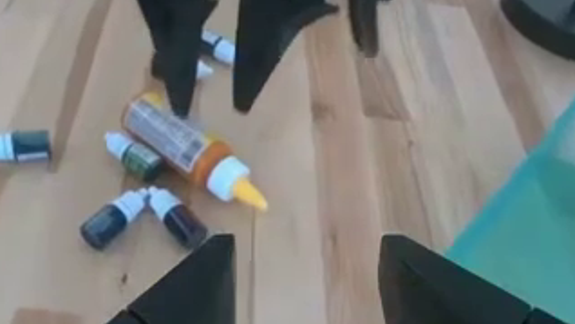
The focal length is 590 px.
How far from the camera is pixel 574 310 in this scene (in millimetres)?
389

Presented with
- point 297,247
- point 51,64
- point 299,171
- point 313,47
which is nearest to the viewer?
point 297,247

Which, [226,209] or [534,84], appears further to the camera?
[534,84]

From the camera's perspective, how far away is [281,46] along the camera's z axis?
0.321 m

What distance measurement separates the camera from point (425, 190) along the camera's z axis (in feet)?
1.430

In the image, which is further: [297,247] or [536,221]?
[536,221]

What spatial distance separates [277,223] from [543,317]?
1.053 ft

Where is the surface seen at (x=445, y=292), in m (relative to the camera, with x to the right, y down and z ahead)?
(0.021, 0.018, 0.081)

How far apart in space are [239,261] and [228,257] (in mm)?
276

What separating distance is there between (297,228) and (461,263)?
11.1cm

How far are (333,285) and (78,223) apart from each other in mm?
164

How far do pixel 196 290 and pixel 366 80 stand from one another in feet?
1.466

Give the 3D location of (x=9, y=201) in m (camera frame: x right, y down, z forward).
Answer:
(-0.177, 0.025, 0.364)

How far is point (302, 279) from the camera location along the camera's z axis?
367 mm

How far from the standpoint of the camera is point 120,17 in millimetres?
512

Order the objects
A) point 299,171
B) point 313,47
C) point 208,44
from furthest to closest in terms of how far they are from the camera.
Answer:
point 313,47
point 208,44
point 299,171

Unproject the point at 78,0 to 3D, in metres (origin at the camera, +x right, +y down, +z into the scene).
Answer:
(-0.189, -0.145, 0.516)

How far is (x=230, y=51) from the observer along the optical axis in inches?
19.39

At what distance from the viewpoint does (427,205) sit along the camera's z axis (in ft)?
1.405

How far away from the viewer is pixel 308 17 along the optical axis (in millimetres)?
313

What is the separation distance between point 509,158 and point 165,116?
0.896 ft

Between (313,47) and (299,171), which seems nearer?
(299,171)

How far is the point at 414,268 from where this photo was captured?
0.295ft
